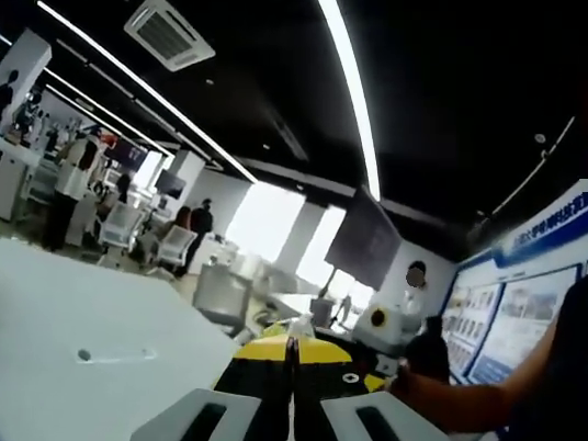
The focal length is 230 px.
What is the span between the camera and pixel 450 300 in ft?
10.739

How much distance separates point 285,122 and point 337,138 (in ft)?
2.618

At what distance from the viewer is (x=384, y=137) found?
256.2 centimetres

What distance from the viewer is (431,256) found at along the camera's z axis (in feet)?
13.108

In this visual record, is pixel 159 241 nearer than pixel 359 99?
No

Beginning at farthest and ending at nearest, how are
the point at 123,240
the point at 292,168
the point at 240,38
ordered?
the point at 292,168
the point at 123,240
the point at 240,38

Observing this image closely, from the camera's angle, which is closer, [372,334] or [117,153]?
[372,334]

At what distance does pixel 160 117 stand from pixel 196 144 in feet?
4.251

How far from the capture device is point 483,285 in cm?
215.5

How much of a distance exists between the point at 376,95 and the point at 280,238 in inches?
153.50

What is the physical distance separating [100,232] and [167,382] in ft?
7.408

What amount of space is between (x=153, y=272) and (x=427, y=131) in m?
3.939

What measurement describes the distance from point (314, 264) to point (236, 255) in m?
1.660

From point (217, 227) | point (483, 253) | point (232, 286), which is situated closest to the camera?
point (232, 286)

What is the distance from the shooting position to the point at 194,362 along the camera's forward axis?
2.027 feet

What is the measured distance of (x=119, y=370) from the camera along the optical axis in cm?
36.9

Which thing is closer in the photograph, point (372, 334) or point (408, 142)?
point (372, 334)

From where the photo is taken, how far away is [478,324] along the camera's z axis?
1783 millimetres

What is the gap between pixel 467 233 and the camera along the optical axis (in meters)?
3.355

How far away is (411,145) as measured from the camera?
7.978 ft

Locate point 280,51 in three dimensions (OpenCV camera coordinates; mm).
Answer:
(-135, -1712, 1885)

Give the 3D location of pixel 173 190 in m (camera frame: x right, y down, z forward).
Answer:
(-1.943, -0.499, 3.394)

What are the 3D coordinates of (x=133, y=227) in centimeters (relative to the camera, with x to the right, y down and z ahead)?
(-188.9, 7.0, 226.2)
